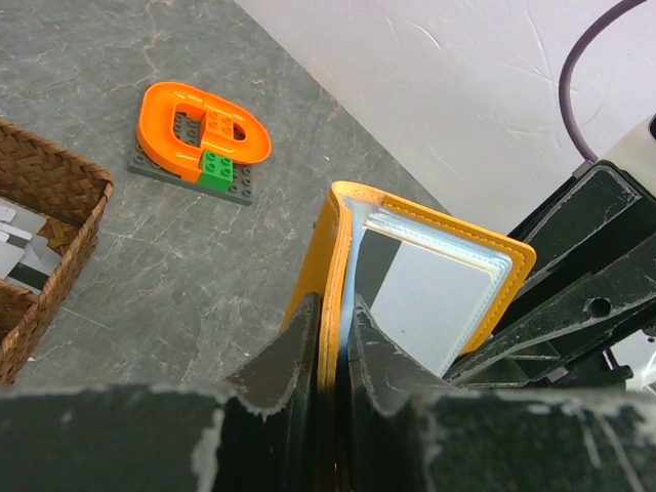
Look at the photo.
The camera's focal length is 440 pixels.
Depth to the spot at [377, 48], please. Around 71 centimetres.
For this image, determine the depth of the spot at [565, 221]. It's roughly 19 centimetres from the lens.
Estimate depth: the spot at [52, 69]. 44 centimetres or so.
The spot at [52, 69] is how far from the spot at [95, 186]? It comes to 21 centimetres.
Does the spot at [95, 186] fall at a range of less than 10 centimetres from the camera? no
Compared with the spot at [373, 107], is the spot at [487, 374] closer to the camera? yes
